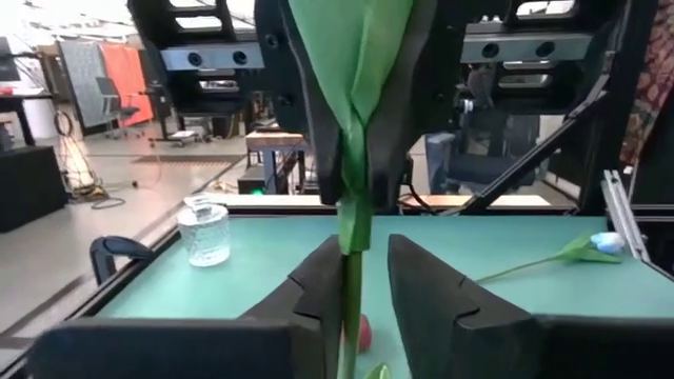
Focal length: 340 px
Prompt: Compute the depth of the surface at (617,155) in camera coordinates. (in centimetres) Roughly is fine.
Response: 56

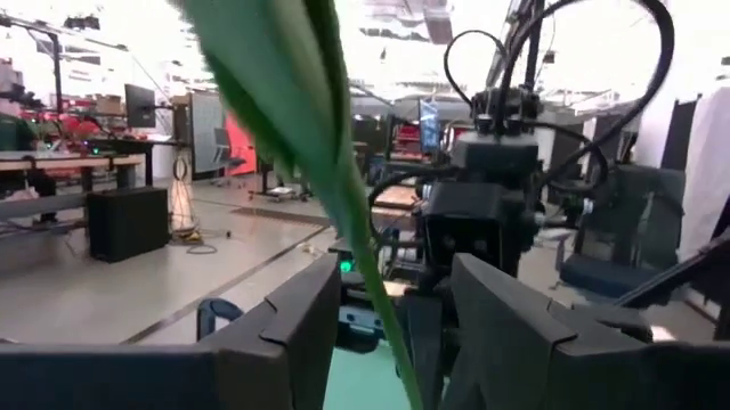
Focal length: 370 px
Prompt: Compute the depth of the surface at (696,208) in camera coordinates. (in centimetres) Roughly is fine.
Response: 264

